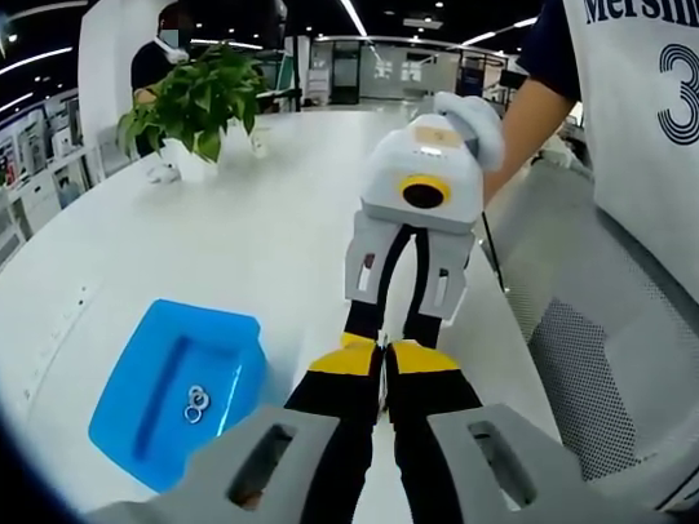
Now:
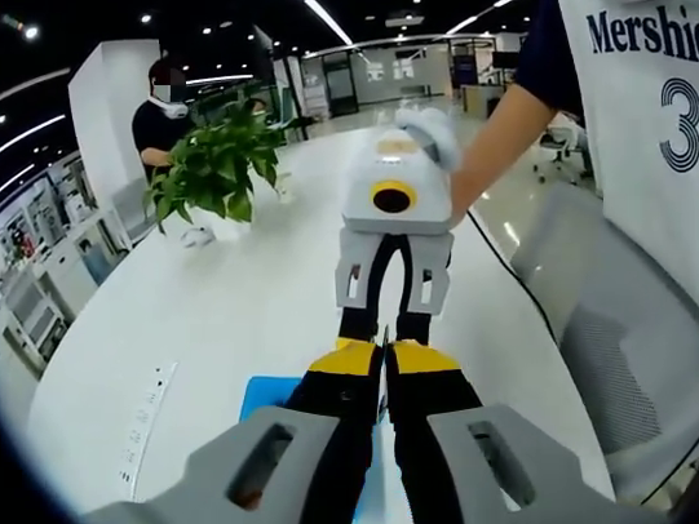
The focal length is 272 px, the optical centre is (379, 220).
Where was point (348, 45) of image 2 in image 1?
[362, 36]
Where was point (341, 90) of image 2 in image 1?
[345, 80]
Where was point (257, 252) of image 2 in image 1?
[216, 194]
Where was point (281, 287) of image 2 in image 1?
[227, 227]
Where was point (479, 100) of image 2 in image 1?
hidden
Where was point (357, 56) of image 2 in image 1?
[368, 48]
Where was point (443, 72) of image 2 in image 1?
[449, 82]
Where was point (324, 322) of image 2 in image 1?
[260, 266]
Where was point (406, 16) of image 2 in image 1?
[425, 18]
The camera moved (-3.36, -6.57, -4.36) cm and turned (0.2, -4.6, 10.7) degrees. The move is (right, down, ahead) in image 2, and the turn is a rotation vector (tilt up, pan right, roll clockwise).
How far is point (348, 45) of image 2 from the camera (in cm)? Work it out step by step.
Match in image 1: (362, 36)
Lens distortion: too large to triangulate
Estimated depth ≈ 497.1 cm
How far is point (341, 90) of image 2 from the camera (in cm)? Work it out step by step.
Match in image 1: (345, 80)
Lens distortion: too large to triangulate
Estimated depth ≈ 543.4 cm
